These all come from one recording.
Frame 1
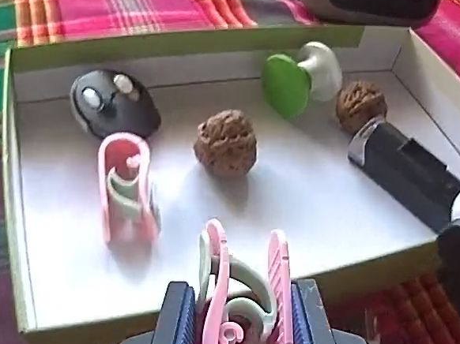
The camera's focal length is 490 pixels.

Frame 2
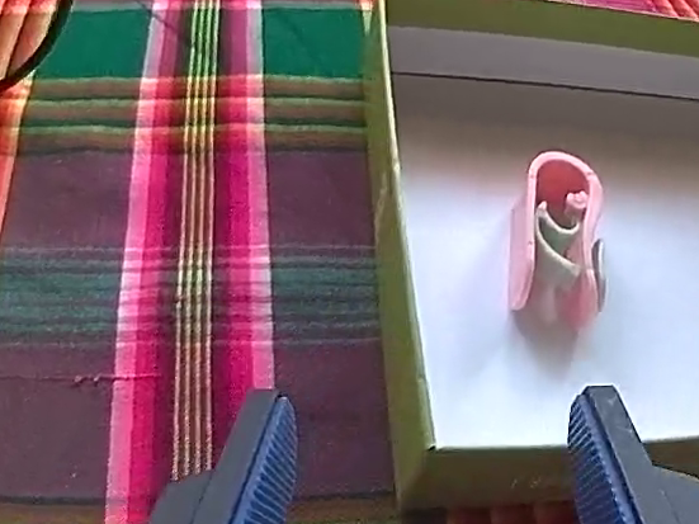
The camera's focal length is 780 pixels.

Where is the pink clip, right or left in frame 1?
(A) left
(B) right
(A) left
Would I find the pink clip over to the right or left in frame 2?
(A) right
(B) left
(A) right
